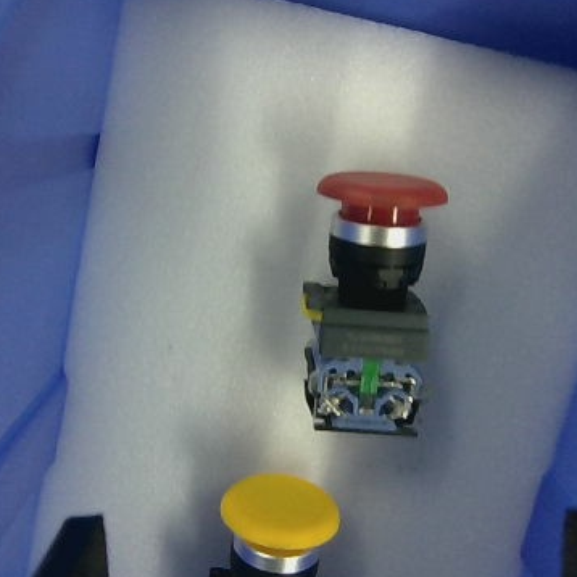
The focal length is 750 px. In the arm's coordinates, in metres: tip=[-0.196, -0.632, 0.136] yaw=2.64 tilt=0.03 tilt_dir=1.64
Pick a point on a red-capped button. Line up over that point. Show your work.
Red-capped button: pixel (374, 197)
Where the gripper would land: (312, 424)
Offset right in the image ≈ 0.018 m
Offset up in the image ≈ 0.071 m
Image right, in the arm's axes = (cos(yaw), sin(yaw)) = (cos(2.64), sin(2.64)) = (-0.877, 0.481)
Image up, in the arm's axes = (-sin(yaw), cos(yaw)) = (-0.481, -0.877)
Move = offset right × image right + offset up × image up = 0.018 × (-0.877, 0.481) + 0.071 × (-0.481, -0.877) = (-0.050, -0.054) m
Goal = tip + move = (-0.196, -0.632) + (-0.050, -0.054) = (-0.246, -0.686) m
Length of the move = √((-0.050)² + (-0.054)²) = 0.074 m
Lined up already (within 0.02 m)? 0.074 ≥ 0.02, so no
